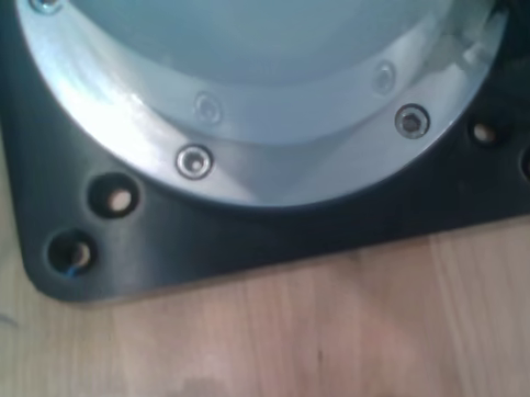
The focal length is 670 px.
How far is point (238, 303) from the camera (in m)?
0.173
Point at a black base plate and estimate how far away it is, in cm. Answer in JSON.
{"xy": [285, 236], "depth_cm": 15.9}
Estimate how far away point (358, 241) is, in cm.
16.6
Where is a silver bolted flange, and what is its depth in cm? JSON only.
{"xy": [273, 98], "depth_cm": 10.5}
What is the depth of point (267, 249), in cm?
17.0
